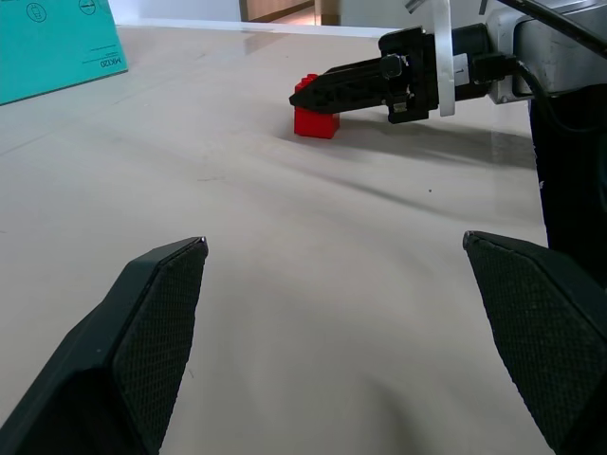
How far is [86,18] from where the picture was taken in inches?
17.06

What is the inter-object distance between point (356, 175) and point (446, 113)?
0.229ft

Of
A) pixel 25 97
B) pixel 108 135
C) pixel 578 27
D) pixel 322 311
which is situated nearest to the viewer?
pixel 322 311

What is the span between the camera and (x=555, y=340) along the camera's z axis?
6.6 cm

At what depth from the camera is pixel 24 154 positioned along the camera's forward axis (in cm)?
29.5

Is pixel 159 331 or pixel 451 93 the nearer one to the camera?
pixel 159 331

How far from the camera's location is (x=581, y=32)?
7.40 inches

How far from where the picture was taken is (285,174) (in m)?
0.26

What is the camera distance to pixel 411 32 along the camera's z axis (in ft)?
0.79

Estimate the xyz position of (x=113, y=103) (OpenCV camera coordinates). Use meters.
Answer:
(-0.203, -0.133, 0.395)

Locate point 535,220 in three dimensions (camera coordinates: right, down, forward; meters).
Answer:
(0.134, -0.005, 0.216)

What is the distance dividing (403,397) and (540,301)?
0.07 m

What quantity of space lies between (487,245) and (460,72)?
18.9 cm

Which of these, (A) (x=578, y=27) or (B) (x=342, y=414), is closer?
(B) (x=342, y=414)

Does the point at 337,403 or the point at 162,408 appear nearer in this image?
the point at 162,408

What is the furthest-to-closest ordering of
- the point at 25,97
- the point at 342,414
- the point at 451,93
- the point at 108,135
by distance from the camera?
1. the point at 25,97
2. the point at 108,135
3. the point at 451,93
4. the point at 342,414

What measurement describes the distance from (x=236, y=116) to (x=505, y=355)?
1.042 feet

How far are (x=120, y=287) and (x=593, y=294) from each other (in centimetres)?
8.4

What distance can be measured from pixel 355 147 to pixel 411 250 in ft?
0.41

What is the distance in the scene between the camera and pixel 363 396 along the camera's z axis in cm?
13.0

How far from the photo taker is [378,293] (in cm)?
16.9

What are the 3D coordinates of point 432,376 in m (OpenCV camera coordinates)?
(0.046, 0.053, 0.133)

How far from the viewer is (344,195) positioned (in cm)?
23.7
